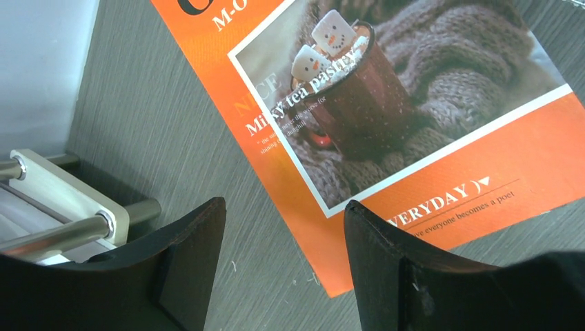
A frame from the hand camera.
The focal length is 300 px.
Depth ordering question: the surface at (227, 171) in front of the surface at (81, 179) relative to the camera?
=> yes
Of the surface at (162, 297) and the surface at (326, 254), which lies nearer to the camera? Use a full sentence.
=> Of the surface at (162, 297) and the surface at (326, 254), nearest the camera position is the surface at (162, 297).
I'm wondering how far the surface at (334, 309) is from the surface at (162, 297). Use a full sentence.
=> Taking depth into account, the surface at (162, 297) and the surface at (334, 309) are 24.1 centimeters apart.
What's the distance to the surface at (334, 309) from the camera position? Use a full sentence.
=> As far as I can tell, the surface at (334, 309) is 28.3 centimeters from the camera.
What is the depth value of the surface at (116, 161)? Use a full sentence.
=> The photo places the surface at (116, 161) at a depth of 38.4 centimeters.
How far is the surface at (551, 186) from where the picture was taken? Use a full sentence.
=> The distance between the lens and the surface at (551, 186) is 15.2 centimeters.
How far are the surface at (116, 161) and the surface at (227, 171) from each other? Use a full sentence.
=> The vector from the surface at (116, 161) to the surface at (227, 171) has a length of 17.6 centimeters.
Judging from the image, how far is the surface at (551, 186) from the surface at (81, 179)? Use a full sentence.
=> The vector from the surface at (551, 186) to the surface at (81, 179) has a length of 50.8 centimeters.
